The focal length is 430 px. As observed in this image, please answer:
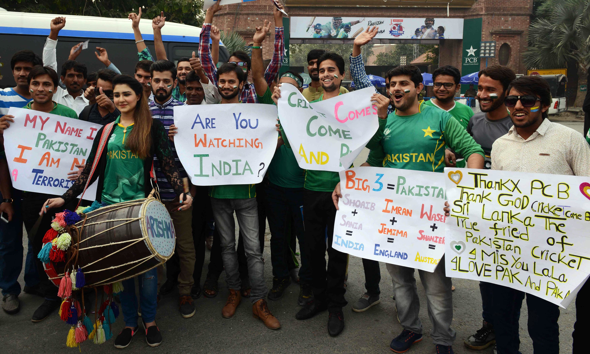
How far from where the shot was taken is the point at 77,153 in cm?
422

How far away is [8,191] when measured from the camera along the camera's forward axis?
4039 mm

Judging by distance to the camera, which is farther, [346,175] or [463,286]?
[463,286]

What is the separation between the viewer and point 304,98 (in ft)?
12.1

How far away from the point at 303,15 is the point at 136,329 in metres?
26.6

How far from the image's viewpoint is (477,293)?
14.2 feet

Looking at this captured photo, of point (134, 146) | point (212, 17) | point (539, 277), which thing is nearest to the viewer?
point (539, 277)

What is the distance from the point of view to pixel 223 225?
393 cm

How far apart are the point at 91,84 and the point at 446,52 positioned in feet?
96.2

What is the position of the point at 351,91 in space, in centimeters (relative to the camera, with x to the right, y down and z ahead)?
(46, -69, 350)

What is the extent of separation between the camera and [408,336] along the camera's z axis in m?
3.36

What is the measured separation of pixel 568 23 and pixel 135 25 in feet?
92.8

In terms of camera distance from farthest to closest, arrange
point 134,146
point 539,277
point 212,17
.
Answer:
1. point 212,17
2. point 134,146
3. point 539,277

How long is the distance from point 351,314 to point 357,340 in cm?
44

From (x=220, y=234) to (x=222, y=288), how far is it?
34.3 inches

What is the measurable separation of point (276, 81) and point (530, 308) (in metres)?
3.29

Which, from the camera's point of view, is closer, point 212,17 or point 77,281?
point 77,281

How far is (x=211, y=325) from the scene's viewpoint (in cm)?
376

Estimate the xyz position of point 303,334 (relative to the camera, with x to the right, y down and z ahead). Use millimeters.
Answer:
(70, 1319, 3598)

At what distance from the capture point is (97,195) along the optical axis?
3414mm

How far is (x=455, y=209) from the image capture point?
309cm

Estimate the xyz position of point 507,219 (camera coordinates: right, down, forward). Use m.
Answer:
(1.43, 0.28, 2.89)
